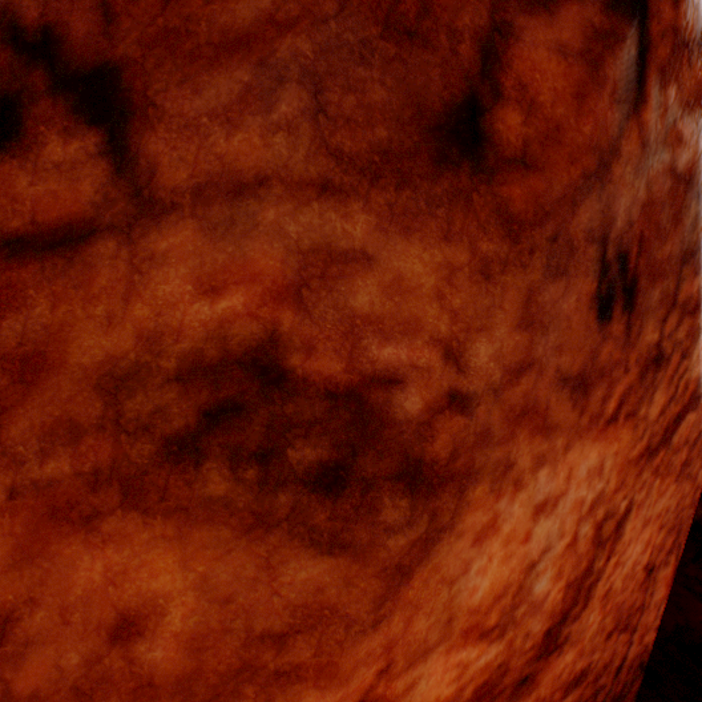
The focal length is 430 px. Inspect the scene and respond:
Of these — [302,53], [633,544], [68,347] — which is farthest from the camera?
[633,544]

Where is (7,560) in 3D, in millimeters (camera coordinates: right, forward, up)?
(-1062, 1383, -644)

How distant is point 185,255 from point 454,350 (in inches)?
35.5

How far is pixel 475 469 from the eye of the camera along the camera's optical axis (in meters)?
1.65

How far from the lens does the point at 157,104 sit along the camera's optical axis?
121 cm

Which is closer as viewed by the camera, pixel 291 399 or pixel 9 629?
pixel 291 399

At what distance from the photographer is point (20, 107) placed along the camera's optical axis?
4.11 ft

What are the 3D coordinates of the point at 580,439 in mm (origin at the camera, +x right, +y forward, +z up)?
(1144, 2090, -435)

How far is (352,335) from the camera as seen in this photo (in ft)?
4.39

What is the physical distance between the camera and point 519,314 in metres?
1.53

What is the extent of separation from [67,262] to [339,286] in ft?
2.64

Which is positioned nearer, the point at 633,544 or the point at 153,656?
the point at 153,656

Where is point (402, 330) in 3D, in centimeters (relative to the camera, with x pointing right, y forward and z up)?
(17, 138, 7)

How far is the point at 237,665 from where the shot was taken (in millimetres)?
1418

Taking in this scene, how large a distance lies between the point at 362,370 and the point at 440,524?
0.71m

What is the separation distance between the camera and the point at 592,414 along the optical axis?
209 centimetres

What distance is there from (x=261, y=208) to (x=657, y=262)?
6.43 feet

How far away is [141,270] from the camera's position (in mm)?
1257

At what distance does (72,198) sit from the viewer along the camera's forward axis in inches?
49.6

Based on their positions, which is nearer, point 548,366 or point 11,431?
point 11,431

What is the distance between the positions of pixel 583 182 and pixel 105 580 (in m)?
2.09

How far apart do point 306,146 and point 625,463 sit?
2542mm

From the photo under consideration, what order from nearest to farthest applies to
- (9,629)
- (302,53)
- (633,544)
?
(302,53) → (9,629) → (633,544)
